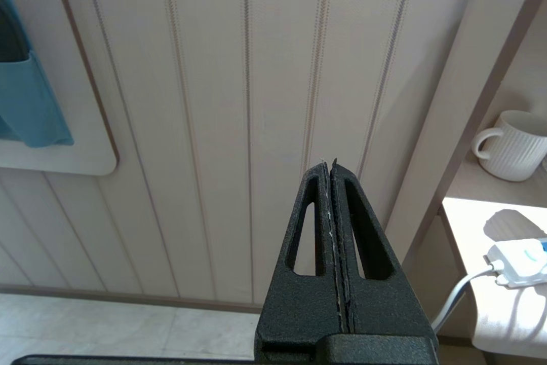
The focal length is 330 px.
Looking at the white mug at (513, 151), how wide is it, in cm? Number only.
9.5
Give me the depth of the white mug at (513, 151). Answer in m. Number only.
0.523
